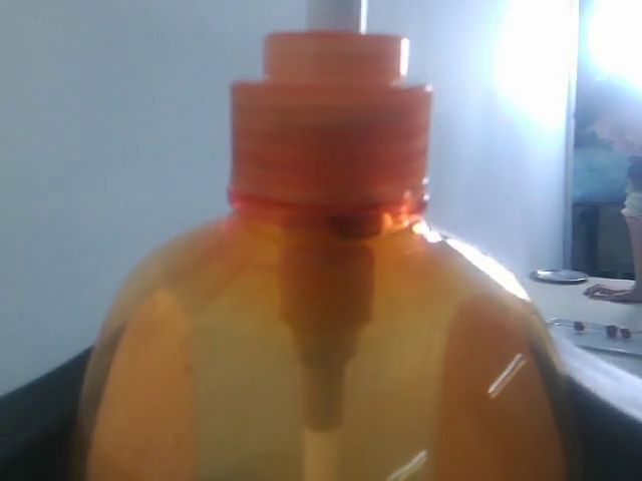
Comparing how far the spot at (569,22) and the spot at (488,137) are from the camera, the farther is the spot at (569,22).
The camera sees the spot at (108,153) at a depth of 0.50 m.
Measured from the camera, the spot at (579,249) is 2.74 m away.
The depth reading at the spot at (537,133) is 1.80 m.
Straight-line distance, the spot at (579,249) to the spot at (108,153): 2.79 m.
